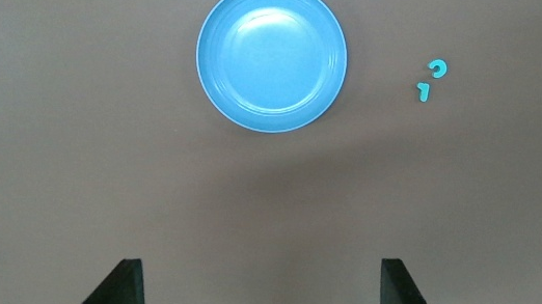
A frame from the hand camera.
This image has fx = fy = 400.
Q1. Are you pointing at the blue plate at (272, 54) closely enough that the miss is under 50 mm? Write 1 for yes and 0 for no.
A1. 0

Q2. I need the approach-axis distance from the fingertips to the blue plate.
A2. 392 mm

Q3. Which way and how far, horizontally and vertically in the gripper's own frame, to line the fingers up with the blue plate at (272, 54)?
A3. 12 mm to the left, then 111 mm up

